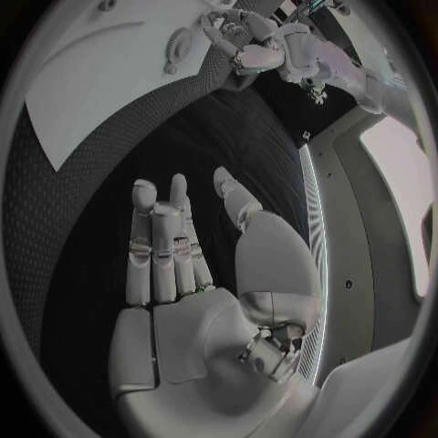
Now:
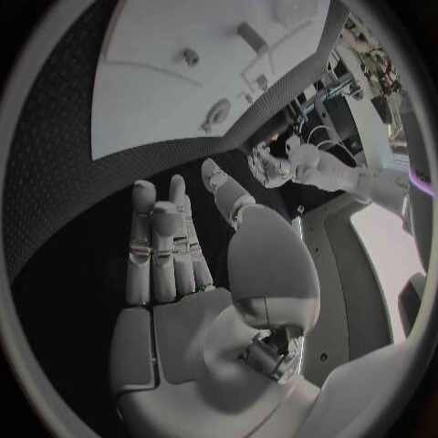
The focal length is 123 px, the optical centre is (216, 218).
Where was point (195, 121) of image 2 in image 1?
[156, 68]
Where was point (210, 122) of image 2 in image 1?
[172, 61]
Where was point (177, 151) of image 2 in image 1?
[148, 111]
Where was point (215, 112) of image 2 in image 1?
[174, 46]
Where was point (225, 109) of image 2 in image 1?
[186, 38]
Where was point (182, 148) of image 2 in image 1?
[152, 104]
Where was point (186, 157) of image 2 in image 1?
[163, 113]
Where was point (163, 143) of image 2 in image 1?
[126, 108]
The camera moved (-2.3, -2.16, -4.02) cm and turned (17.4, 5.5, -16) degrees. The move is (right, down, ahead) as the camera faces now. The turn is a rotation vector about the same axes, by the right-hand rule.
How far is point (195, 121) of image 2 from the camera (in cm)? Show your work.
In image 1: (156, 68)
Lens distortion: too large to triangulate
Depth ≈ 22.6 cm
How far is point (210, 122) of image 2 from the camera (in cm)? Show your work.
In image 1: (172, 61)
Lens distortion: too large to triangulate
Depth ≈ 24.3 cm
